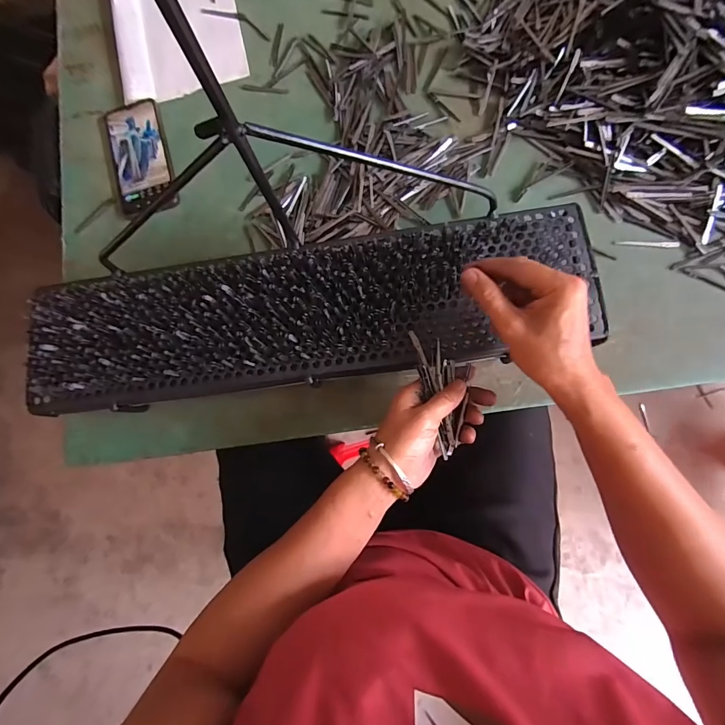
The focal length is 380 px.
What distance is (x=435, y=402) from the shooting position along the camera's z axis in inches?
13.35

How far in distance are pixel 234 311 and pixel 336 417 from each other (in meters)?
0.167

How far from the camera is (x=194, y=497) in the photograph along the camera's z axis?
1.084 meters

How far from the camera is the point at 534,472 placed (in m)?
0.468

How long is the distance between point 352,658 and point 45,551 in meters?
1.321

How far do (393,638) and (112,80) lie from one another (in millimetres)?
750

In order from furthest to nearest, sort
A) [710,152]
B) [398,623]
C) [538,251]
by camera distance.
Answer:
[710,152]
[538,251]
[398,623]

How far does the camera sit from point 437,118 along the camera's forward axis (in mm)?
487

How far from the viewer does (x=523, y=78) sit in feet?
1.541

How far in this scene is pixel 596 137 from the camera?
44.1 cm

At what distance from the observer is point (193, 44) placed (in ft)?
0.644

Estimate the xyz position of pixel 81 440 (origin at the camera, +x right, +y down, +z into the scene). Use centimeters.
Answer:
(-34.0, 9.4, 45.9)

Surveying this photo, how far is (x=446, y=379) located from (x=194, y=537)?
1.000 m

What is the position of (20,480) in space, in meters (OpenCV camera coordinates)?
(-0.982, 0.338, 1.090)

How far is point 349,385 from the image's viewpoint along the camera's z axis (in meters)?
0.450

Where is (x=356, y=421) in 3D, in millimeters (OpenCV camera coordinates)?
(-7, 70, 451)

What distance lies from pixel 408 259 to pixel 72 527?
4.145 feet

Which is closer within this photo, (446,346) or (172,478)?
(446,346)

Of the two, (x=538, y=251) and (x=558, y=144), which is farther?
(x=558, y=144)

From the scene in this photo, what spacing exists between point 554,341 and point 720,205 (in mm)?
342

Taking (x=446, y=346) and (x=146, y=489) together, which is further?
(x=146, y=489)

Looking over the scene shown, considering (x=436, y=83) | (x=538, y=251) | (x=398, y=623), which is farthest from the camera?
(x=436, y=83)

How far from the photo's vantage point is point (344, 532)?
1.028ft
